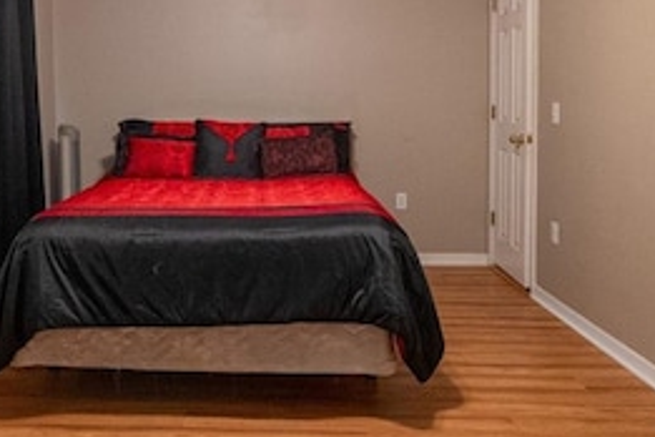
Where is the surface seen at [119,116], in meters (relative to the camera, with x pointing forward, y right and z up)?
(4.60, -1.46, 0.71)

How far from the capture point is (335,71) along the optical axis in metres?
4.65

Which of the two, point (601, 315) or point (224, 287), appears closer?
point (224, 287)

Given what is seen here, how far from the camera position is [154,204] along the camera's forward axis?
303 cm

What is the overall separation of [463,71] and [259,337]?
9.24ft

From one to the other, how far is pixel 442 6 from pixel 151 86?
202 centimetres

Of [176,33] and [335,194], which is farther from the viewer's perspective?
[176,33]

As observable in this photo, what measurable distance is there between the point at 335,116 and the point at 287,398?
7.82 feet

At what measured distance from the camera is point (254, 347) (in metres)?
2.57

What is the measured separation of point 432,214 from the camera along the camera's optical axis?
4.86m

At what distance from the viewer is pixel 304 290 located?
251 centimetres

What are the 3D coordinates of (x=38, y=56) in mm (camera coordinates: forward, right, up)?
(4100, -1853, 1033)

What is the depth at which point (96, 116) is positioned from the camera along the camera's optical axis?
4584 millimetres

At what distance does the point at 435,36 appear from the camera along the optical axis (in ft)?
15.3

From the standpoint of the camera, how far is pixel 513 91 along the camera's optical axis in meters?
4.32

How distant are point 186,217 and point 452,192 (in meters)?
2.56

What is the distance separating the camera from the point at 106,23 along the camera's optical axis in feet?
14.7

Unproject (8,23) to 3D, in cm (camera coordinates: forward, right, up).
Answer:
(322, -163, 99)

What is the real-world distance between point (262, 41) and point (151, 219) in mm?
2287

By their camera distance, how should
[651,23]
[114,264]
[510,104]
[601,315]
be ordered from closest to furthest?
[114,264], [651,23], [601,315], [510,104]

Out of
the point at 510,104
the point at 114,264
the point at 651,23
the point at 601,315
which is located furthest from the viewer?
the point at 510,104

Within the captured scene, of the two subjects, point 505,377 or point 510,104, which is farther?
point 510,104

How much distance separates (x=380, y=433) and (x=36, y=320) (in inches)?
49.0
